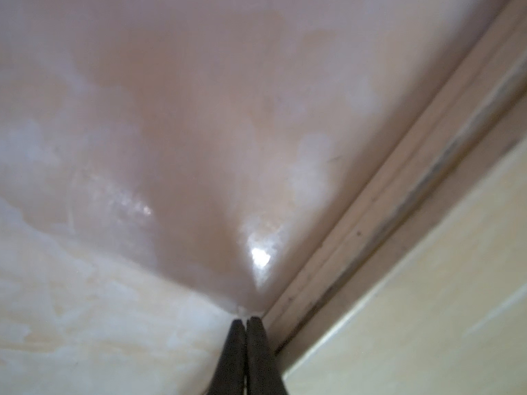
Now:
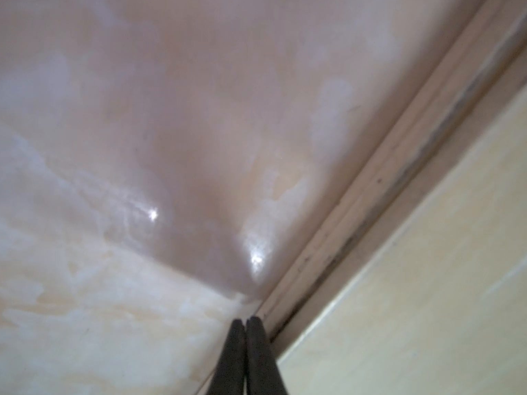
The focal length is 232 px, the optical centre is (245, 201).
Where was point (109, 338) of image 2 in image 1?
[99, 370]
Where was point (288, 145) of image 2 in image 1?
[269, 194]
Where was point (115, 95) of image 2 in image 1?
[90, 155]
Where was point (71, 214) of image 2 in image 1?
[53, 263]
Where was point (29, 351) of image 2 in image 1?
[20, 384]
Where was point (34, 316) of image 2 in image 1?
[23, 353]
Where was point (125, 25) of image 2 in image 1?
[96, 90]
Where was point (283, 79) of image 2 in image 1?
[261, 134]
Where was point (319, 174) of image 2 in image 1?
[301, 219]
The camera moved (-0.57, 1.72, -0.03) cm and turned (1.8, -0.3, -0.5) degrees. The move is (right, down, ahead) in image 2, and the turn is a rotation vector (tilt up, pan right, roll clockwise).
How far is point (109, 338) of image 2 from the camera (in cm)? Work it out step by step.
Same point in image 1: (99, 370)
Lens distortion: small, but non-square pixels can throw off triangulation
Depth ≈ 10.4 cm
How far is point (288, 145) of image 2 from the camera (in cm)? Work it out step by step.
Same point in image 1: (269, 194)
Lens distortion: small
Without the rotation = (269, 194) rotated by (-1.8, 0.3, 0.5) degrees = (270, 202)
Disparity in y = 202 − 145 = 57 px
Pixels from centre = 202 − 201 = 1 px
Depth = (focal length × move down − pixels from centre × move ahead) ÷ disparity = (232 × 1.72 − 1 × (-0.03)) ÷ 57 = (399.04 − (-0.03)) ÷ 57 = 399.07 ÷ 57 = 7.0 cm
